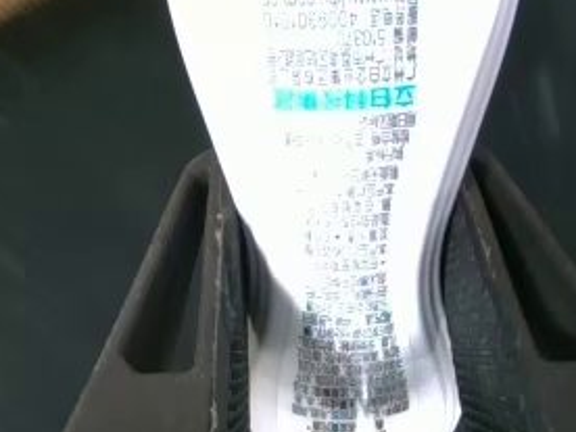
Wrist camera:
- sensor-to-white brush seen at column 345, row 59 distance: 3.6in
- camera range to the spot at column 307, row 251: 4.1in
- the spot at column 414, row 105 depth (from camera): 3.7in
